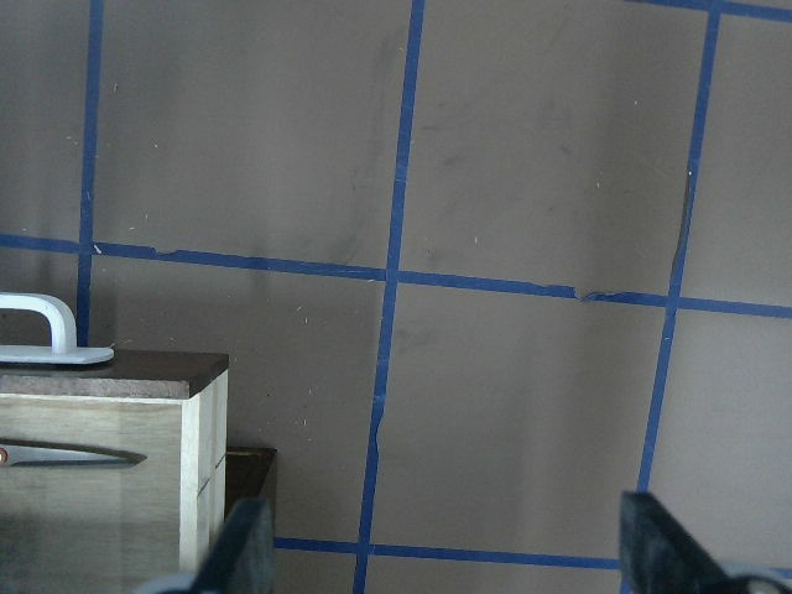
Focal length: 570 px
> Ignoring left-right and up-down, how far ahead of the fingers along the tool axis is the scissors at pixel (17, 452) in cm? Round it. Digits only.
18
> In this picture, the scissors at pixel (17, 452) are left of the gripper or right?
left
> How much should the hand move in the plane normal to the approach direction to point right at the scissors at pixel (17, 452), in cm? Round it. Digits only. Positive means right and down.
(-24, 5)
